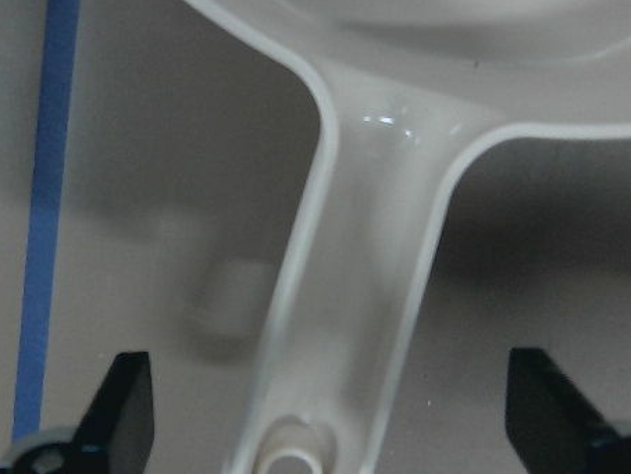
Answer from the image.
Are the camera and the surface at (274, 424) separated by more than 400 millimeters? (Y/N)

N

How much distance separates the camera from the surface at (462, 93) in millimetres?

179

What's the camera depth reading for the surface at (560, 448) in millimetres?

121

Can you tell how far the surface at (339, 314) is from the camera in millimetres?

179

